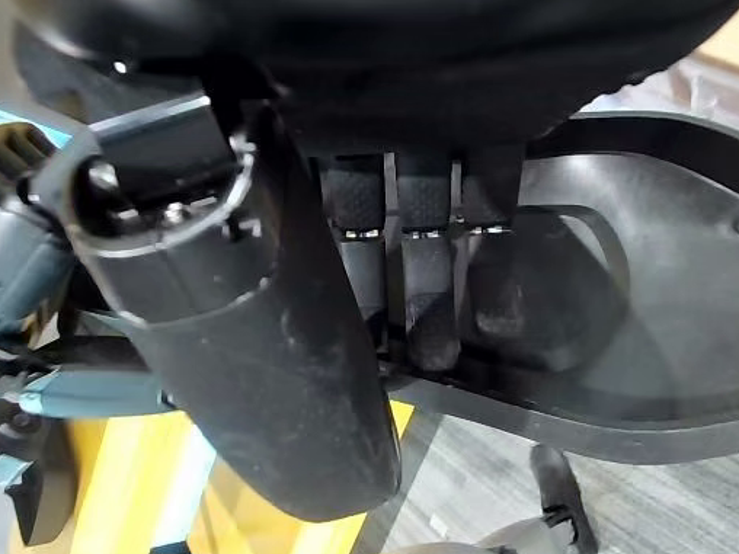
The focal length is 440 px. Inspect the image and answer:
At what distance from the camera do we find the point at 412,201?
4.43 inches

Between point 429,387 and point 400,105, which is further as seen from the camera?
point 429,387

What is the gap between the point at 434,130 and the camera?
72 mm

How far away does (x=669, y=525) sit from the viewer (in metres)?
0.603

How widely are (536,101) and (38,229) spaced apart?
0.487ft

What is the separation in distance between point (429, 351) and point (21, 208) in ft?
0.427

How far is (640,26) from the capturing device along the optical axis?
0.048 meters

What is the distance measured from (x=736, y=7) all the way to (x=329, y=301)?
0.058 m

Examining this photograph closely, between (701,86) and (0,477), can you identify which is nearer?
(0,477)

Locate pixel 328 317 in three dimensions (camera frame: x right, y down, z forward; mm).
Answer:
(-6, 6, 62)

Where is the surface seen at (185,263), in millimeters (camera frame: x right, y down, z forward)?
(-20, -1, 49)

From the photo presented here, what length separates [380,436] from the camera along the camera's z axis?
0.255ft

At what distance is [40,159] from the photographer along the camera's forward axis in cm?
16.2

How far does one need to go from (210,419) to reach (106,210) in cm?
3.2

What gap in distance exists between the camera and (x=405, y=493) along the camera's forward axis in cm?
93.5

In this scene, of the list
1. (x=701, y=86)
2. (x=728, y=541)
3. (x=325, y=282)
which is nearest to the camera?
(x=325, y=282)

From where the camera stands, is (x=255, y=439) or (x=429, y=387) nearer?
(x=255, y=439)

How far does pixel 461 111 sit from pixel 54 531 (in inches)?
28.11

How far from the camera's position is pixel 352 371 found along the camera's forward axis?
0.068 meters

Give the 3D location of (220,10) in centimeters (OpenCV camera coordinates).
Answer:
(-1.4, -2.5, 4.5)

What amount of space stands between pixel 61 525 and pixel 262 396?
0.670m

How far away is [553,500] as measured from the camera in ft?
2.264

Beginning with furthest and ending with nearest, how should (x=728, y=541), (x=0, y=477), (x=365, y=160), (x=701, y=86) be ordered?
(x=728, y=541) > (x=701, y=86) > (x=0, y=477) > (x=365, y=160)
